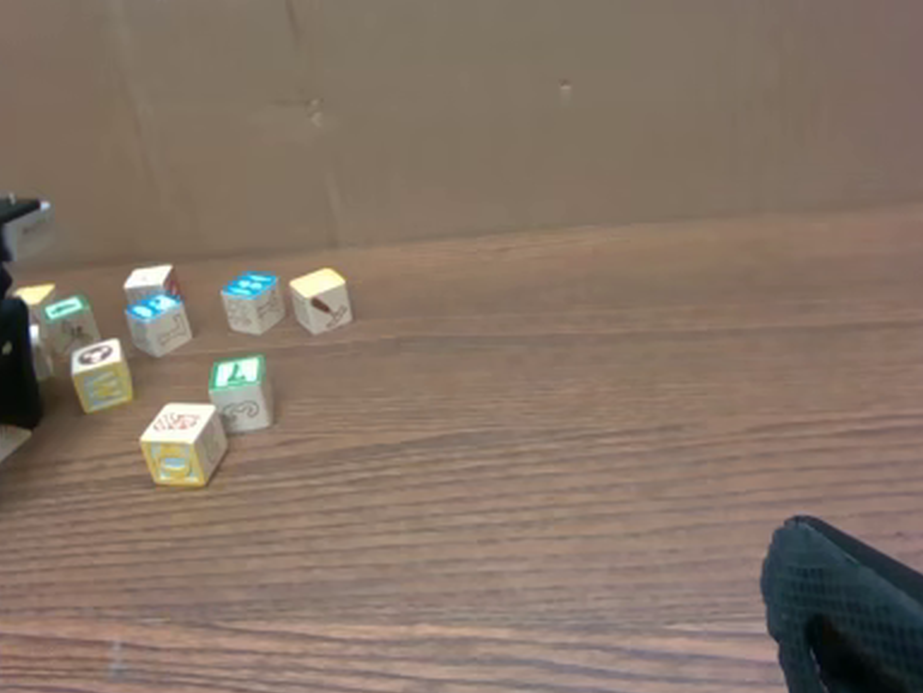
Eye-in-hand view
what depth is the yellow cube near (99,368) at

47.1 centimeters.

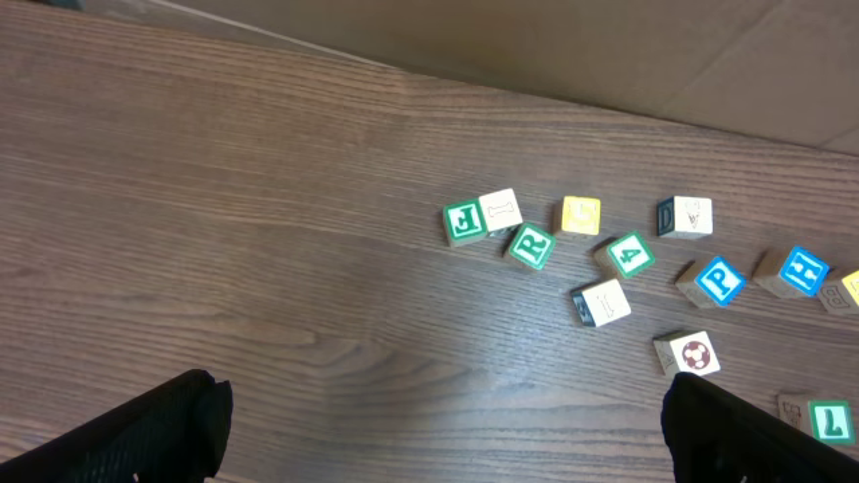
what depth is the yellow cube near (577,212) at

35.6 centimeters.

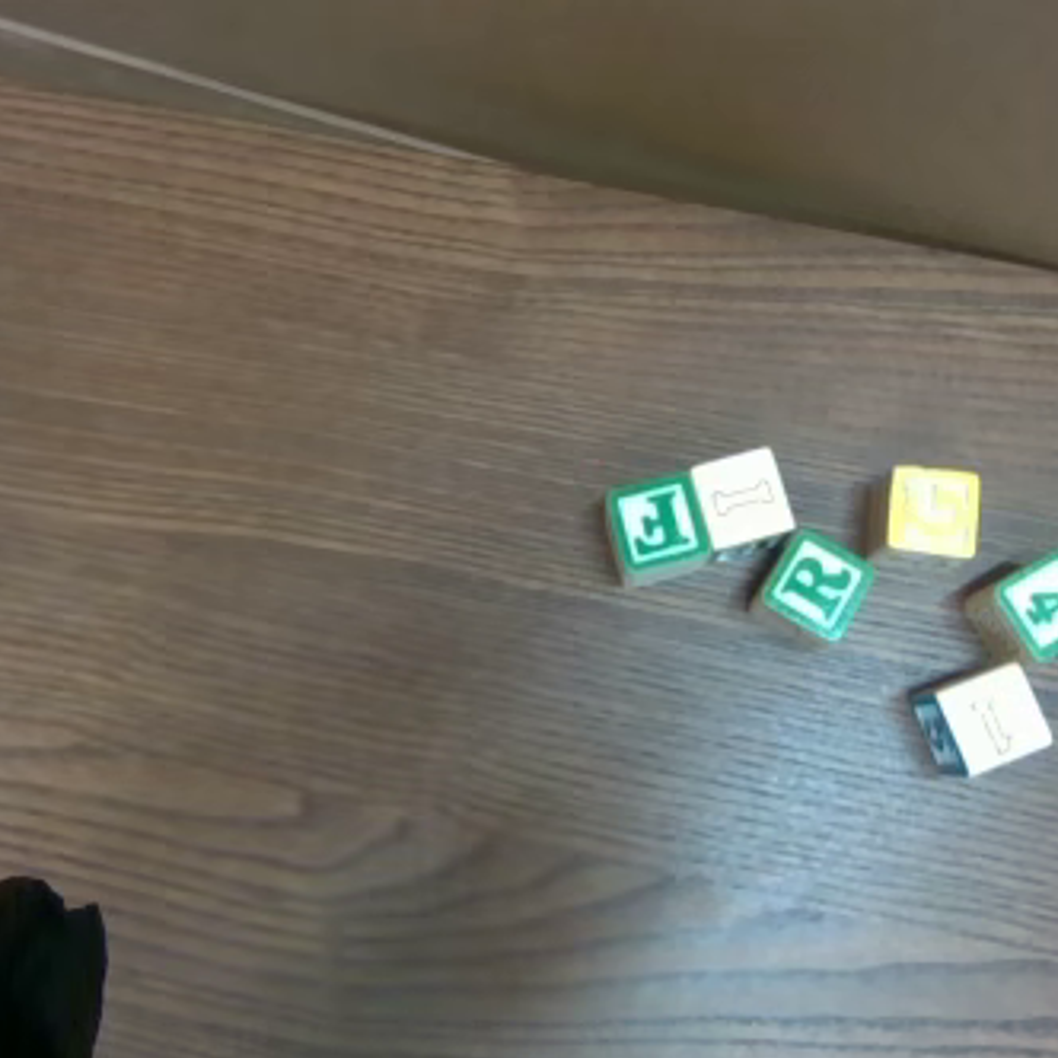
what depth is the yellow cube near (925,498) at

35.6 centimeters.

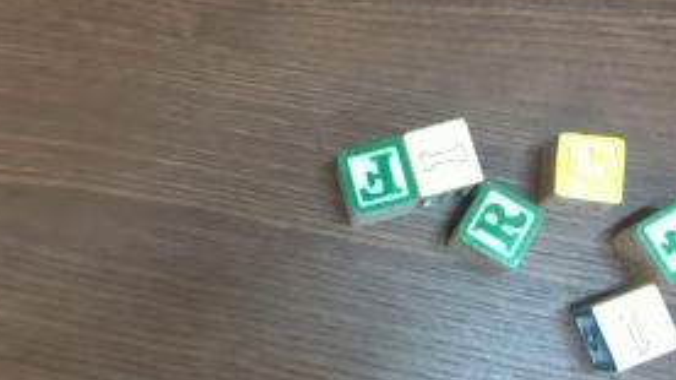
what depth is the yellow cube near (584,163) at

35.5 centimeters.

